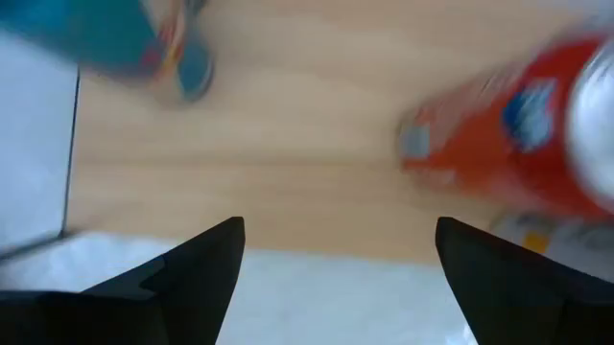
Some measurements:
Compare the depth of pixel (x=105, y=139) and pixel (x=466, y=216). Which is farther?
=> pixel (x=466, y=216)
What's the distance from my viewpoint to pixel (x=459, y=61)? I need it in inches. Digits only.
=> 8.2
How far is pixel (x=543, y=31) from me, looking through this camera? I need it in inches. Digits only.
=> 8.4
